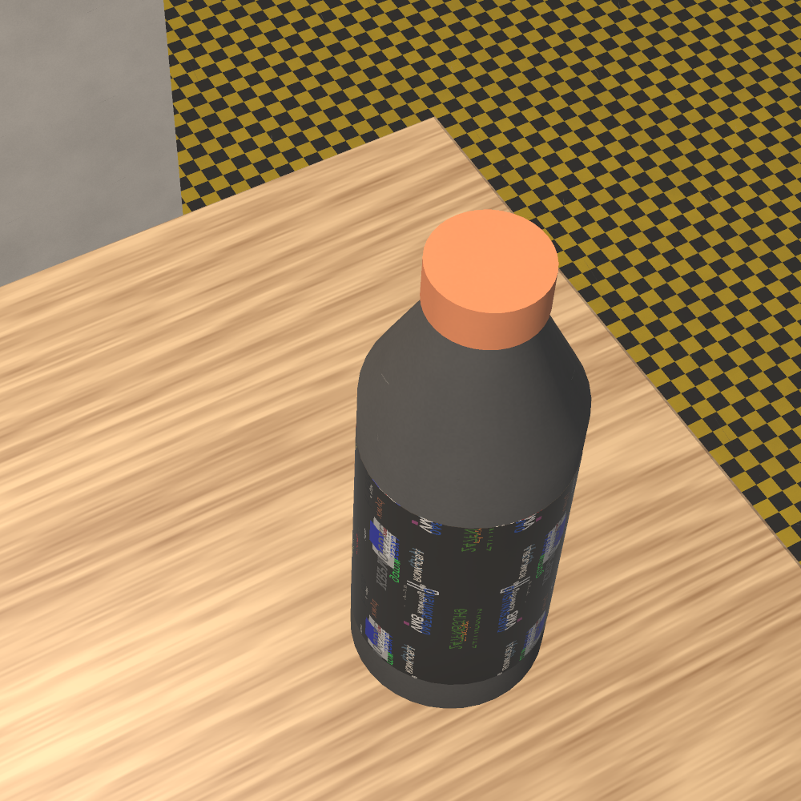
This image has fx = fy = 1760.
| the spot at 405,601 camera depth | 46 cm |
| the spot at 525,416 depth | 40 cm |
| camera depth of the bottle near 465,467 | 41 cm |
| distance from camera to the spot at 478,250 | 39 cm |
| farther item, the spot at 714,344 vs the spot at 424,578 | the spot at 714,344 |
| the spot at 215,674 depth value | 51 cm |
